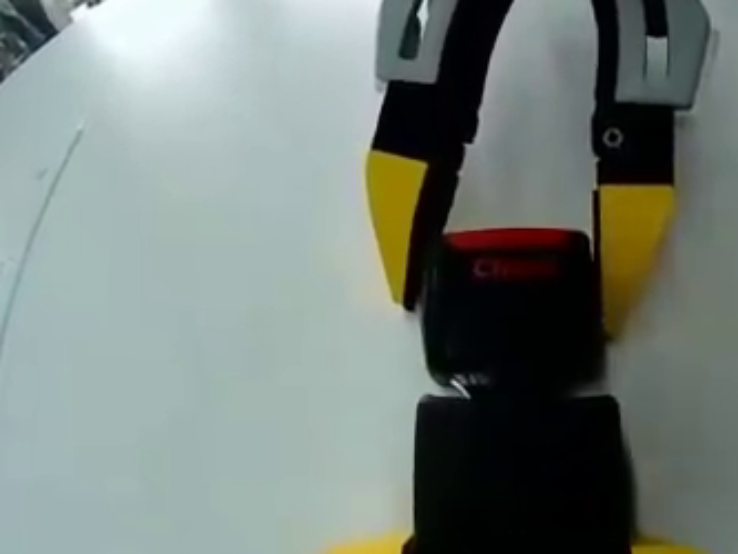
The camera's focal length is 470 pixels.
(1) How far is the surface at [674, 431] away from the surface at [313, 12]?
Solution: 32.2cm
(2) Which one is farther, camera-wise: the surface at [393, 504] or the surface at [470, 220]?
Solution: The surface at [470, 220]
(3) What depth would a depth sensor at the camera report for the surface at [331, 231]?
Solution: 18.6cm
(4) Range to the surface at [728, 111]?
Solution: 16.4cm
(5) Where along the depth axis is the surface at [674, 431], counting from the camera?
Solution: 11.4cm
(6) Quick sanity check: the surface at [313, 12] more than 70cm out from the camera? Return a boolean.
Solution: False
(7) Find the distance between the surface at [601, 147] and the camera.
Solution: 10.9cm
